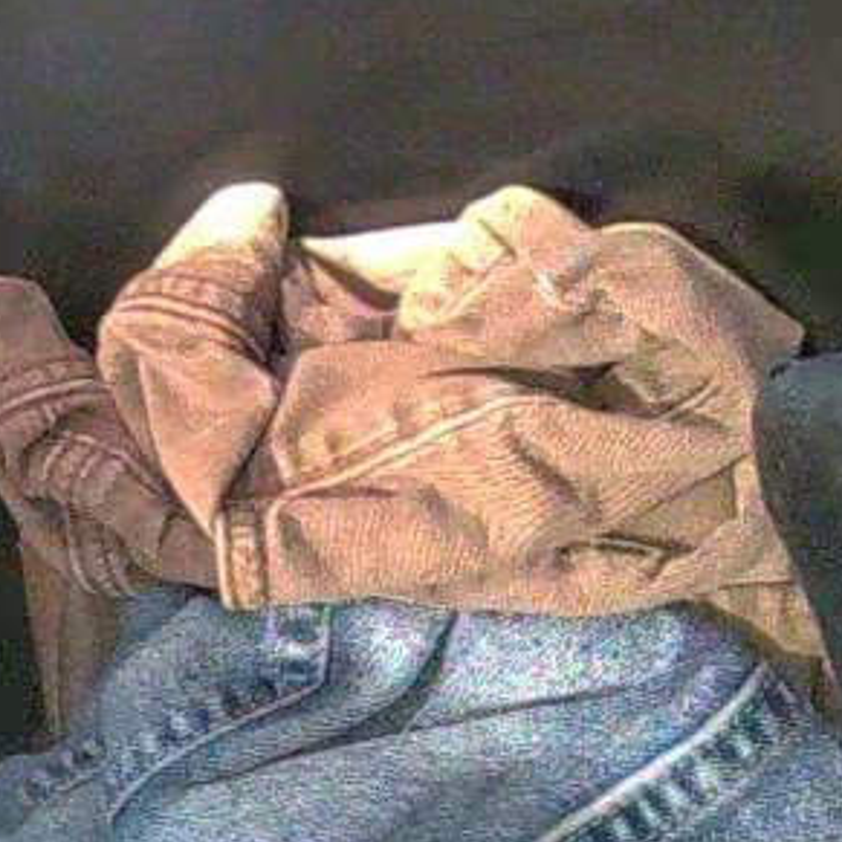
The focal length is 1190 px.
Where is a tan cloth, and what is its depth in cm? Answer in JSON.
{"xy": [490, 406], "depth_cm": 22.6}
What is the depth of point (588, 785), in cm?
20.8
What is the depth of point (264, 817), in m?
0.217
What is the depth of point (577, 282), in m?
0.216
